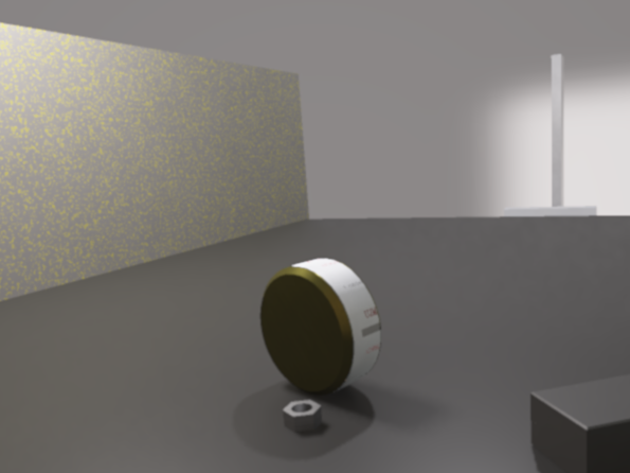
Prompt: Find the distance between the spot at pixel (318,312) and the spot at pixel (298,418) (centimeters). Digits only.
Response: 6

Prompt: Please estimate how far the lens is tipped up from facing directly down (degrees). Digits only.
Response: 82

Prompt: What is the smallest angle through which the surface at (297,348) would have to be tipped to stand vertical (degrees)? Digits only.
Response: 0

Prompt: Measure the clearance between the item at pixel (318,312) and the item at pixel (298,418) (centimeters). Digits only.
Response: 2

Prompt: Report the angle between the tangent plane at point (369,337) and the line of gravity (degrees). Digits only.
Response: 2

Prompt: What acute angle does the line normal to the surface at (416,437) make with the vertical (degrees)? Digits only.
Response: 0

